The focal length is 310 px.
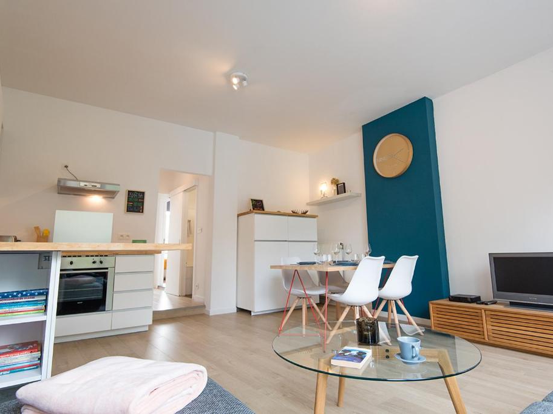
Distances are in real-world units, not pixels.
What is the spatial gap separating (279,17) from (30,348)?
112 inches

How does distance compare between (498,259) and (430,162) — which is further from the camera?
(430,162)

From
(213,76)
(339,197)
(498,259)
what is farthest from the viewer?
(339,197)

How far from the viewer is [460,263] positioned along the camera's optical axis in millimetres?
3610

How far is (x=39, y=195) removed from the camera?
3.86 meters

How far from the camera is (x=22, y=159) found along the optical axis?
150 inches

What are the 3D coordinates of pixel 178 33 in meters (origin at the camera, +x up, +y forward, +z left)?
(1.59, 2.92, 0.89)

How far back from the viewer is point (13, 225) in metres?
3.67

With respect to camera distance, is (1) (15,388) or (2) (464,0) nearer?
(1) (15,388)

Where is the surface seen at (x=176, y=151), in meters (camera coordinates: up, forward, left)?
(0.84, 4.87, 1.51)

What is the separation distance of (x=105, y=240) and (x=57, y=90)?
9.55 ft

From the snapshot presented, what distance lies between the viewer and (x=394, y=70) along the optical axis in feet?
11.3

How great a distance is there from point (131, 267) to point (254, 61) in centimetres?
264

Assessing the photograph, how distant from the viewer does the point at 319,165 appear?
5.92 metres

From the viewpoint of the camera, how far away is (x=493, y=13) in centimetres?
260

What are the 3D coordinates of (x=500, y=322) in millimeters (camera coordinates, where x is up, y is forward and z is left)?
(-1048, 2769, -2036)

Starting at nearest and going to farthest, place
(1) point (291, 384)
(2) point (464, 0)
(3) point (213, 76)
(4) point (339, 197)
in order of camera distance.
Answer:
1. (1) point (291, 384)
2. (2) point (464, 0)
3. (3) point (213, 76)
4. (4) point (339, 197)

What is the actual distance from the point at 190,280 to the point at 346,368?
5457 mm

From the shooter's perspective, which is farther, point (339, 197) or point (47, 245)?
point (339, 197)

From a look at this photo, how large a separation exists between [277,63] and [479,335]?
3.38 meters

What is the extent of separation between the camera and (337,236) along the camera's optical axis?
17.5 ft

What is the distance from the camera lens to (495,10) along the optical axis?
2576 millimetres

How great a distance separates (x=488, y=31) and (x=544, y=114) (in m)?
1.02
